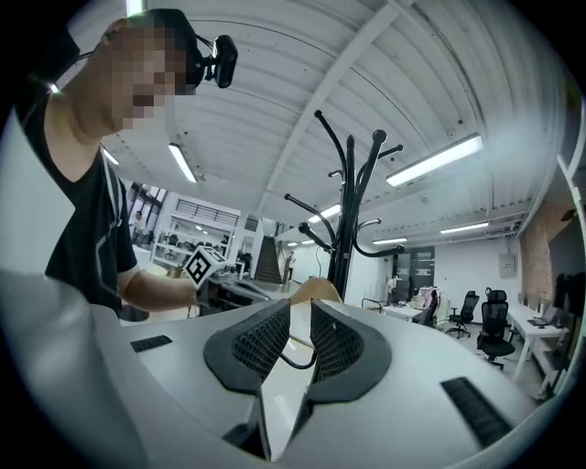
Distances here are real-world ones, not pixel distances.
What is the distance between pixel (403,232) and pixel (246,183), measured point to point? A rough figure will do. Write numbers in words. sixteen feet
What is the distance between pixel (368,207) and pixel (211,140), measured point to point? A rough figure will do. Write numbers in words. eleven feet
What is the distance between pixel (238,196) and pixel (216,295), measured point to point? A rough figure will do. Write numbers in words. fourteen feet
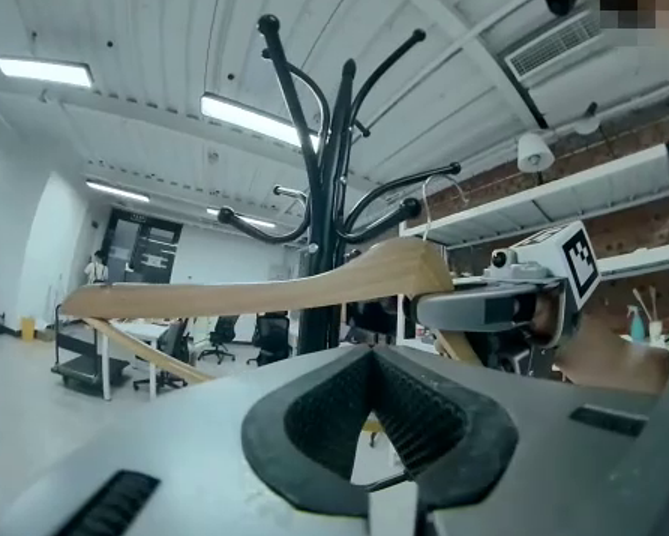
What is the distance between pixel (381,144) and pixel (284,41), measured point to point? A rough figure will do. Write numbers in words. five feet
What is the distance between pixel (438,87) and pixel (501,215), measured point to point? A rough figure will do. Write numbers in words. four feet
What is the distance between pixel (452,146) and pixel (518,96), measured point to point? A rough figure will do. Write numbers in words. three feet
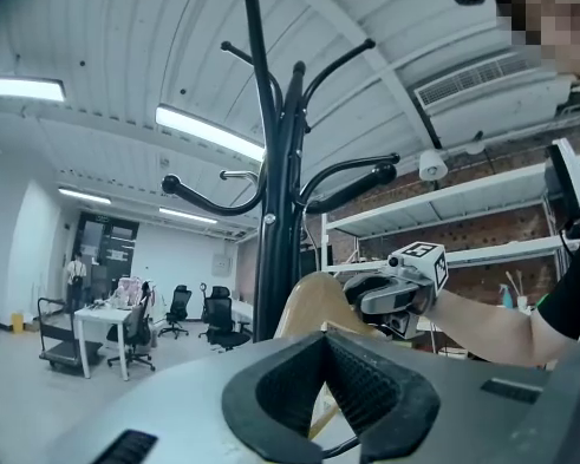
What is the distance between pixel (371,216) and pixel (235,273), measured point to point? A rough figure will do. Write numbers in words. sixteen feet
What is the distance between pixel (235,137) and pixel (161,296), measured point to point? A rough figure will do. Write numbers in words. eight feet
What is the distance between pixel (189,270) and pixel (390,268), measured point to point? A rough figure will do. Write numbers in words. eighteen feet
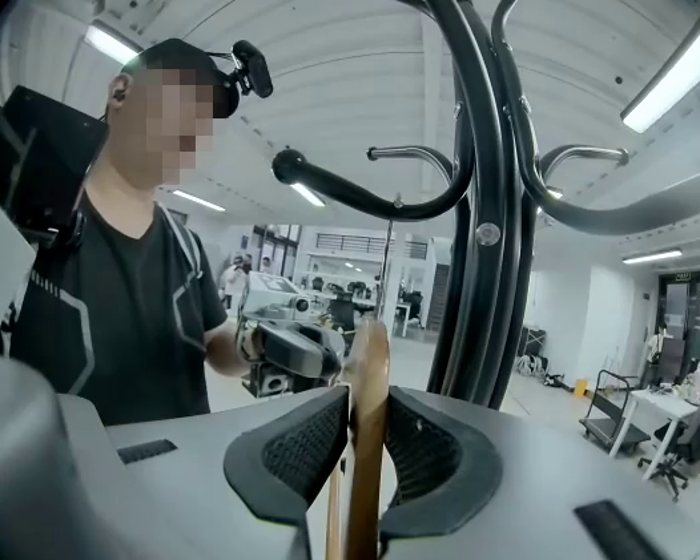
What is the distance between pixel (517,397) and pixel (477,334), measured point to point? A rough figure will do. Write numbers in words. thirteen feet
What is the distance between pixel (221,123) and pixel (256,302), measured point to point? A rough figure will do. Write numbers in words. nine feet
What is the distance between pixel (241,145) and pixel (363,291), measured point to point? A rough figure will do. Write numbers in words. twelve feet
